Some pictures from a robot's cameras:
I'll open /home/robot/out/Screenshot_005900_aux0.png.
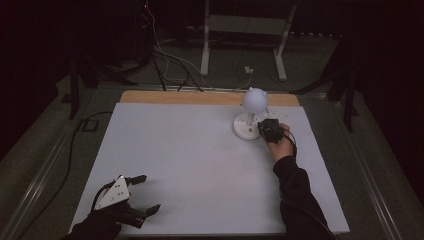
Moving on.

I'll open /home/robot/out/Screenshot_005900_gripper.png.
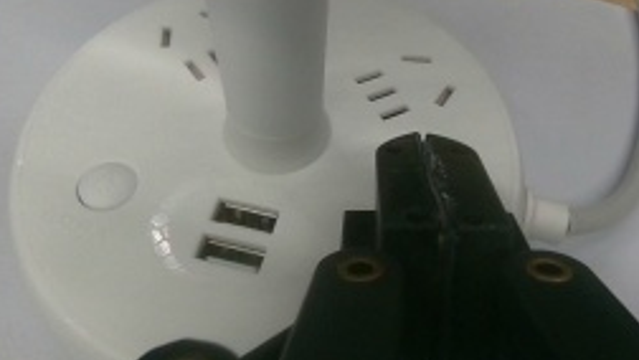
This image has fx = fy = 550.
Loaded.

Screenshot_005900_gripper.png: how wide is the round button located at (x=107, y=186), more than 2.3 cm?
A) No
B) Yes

A

